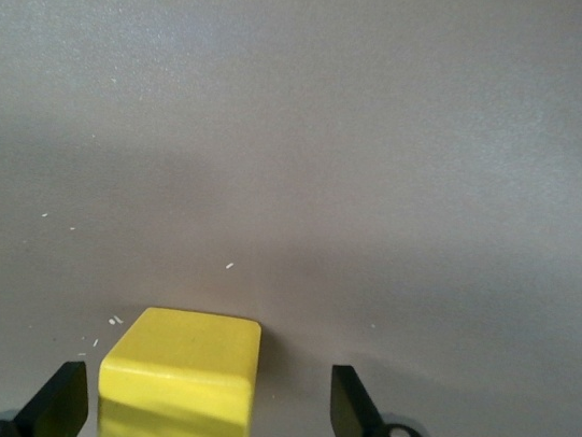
Q1. how far r the fingers from the small bright yellow block
Measure in centimetres.
A1. 4.1 centimetres

